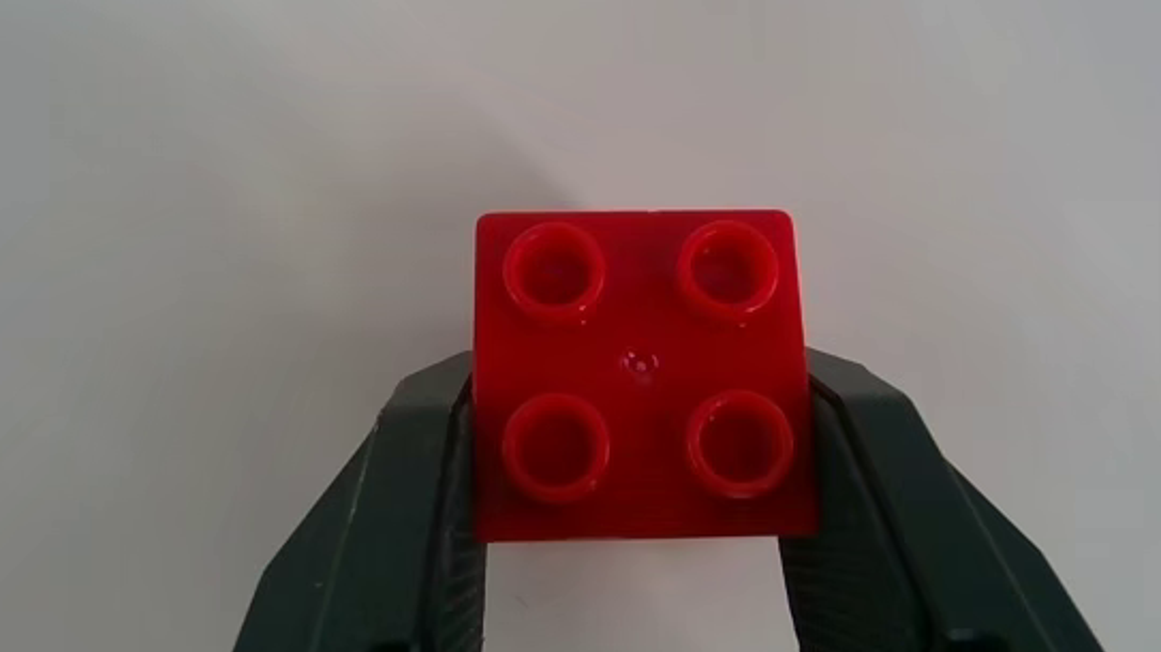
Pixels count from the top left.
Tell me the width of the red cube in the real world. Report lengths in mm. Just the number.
31

